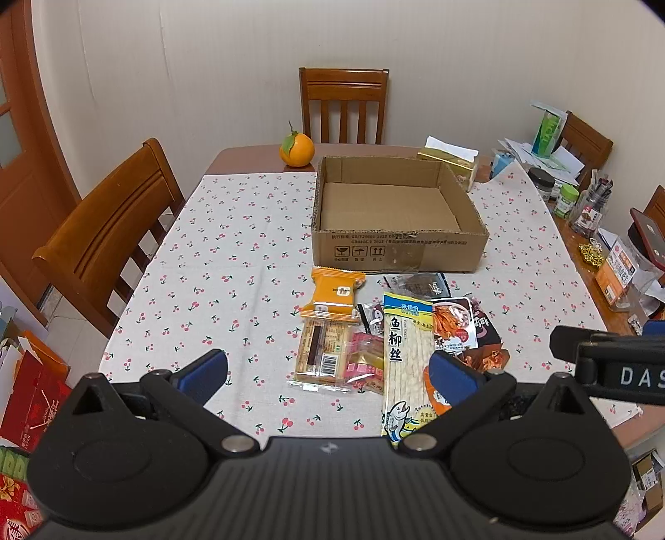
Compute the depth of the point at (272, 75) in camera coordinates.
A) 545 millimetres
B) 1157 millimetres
B
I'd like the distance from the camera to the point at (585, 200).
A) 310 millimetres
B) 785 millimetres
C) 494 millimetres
C
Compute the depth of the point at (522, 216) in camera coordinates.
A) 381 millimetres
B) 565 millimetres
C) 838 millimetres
B
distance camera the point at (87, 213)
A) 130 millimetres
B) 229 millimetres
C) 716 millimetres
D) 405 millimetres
D
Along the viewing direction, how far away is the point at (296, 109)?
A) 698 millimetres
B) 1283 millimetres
B
